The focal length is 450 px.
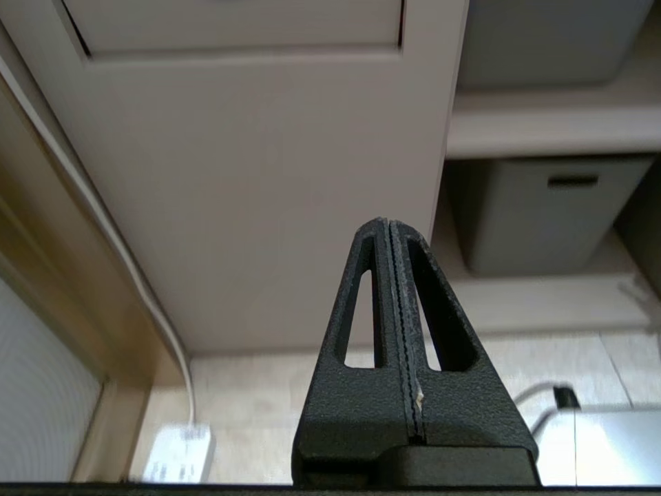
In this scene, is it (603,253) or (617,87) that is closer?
(617,87)

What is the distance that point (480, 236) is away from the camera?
84.1 cm

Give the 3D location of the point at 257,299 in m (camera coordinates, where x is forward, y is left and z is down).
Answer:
(0.739, 0.119, 0.084)

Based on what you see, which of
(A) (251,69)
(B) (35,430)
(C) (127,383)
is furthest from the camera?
(C) (127,383)

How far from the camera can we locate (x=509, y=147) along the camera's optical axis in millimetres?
541

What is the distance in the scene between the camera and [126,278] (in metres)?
0.637

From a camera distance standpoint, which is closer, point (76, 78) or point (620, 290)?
point (76, 78)

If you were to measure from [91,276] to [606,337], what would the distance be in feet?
2.973

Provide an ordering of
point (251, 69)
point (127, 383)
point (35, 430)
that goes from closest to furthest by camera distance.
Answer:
point (251, 69)
point (35, 430)
point (127, 383)

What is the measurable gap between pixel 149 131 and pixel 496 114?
0.423 meters

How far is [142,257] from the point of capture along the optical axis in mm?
652

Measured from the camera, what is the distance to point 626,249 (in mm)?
943

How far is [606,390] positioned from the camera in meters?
0.779

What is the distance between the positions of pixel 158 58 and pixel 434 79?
0.273 m

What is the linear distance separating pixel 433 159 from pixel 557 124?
17.5cm

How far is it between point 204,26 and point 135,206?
0.824 feet

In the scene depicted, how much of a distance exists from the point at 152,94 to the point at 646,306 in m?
0.937

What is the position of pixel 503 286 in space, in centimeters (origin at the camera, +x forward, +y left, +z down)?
(89.9, -35.4, 7.8)

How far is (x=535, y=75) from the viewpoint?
591 millimetres

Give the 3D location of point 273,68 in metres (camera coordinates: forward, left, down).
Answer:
(0.441, 0.056, -0.176)

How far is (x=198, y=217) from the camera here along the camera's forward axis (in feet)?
1.941

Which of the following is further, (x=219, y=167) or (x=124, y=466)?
(x=124, y=466)

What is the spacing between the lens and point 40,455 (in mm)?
586
